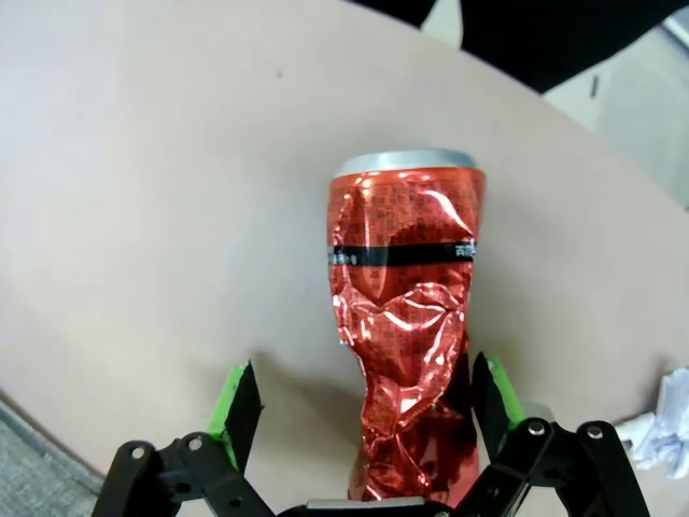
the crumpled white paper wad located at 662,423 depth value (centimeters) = 13.2
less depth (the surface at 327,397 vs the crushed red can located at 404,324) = crushed red can located at 404,324
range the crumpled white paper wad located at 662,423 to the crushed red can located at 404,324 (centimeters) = 15.0
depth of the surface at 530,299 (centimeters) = 15.0
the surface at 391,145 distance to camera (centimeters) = 15.1
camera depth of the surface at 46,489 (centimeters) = 13.8
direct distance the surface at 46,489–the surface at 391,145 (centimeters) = 23.9
